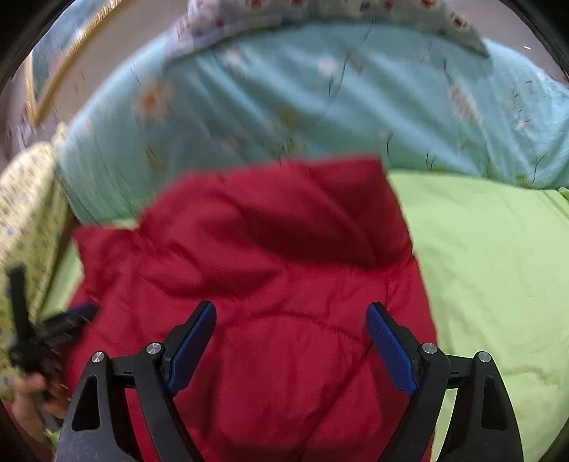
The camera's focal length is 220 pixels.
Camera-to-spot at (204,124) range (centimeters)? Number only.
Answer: 29.6
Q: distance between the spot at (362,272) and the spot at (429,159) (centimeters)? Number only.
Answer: 25.0
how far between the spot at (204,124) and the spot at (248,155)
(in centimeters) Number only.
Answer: 9.2
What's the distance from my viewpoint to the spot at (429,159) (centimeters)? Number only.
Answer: 27.7
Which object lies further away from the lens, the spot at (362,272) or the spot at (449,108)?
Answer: spot at (449,108)
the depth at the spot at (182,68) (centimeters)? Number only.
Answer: 23.2
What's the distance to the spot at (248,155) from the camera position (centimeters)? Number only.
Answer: 33.2
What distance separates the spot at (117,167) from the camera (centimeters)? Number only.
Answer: 35.3
